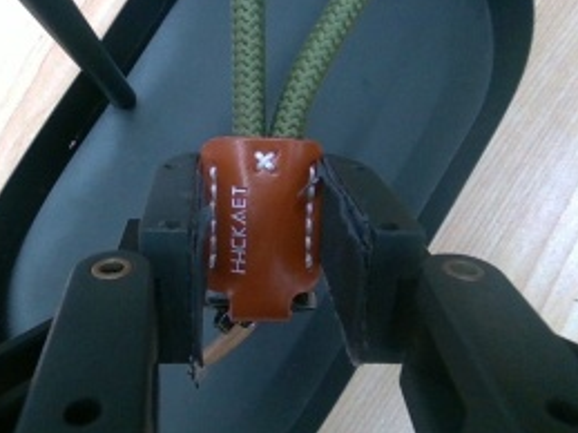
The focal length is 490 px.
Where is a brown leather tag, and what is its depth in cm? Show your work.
Position in the image: (259, 231)
Edge pixels: (259, 137), (259, 320)
Size in pixels = 320 - 137 = 183 px
True size ~ 3.6 cm
Depth = focal length * true size / size in pixels = 490 * 3.6 / 183 = 9.6 cm
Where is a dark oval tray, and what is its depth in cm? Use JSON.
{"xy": [449, 36], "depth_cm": 21.8}
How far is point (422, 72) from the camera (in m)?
0.218
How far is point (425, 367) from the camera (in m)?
0.074
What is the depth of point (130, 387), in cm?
5.4
